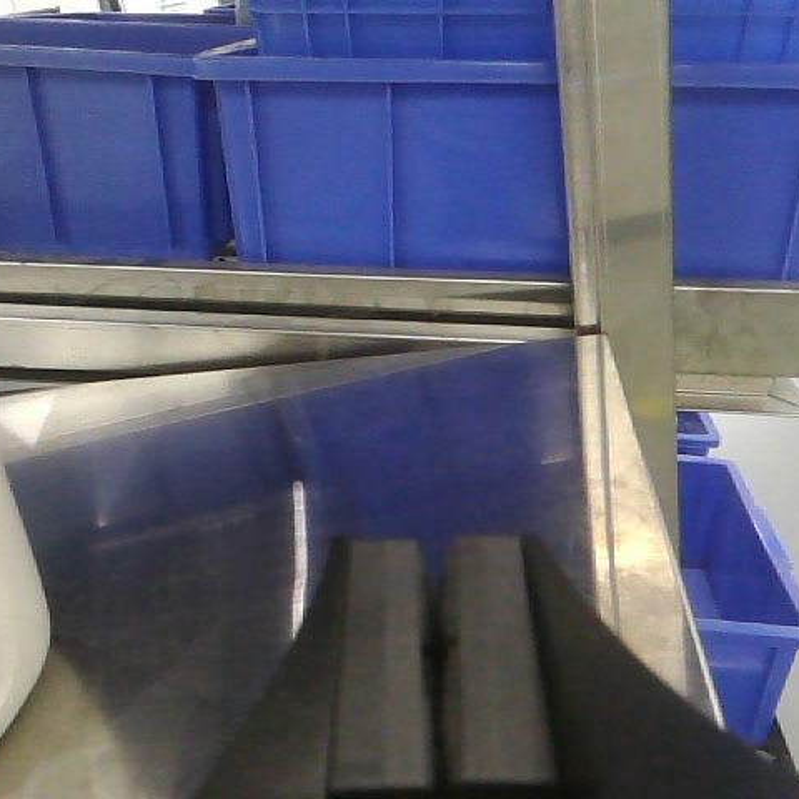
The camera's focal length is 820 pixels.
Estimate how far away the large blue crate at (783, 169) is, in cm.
55.1
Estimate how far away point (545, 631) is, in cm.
9.3
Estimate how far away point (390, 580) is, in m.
0.102
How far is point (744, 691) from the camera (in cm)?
84.0
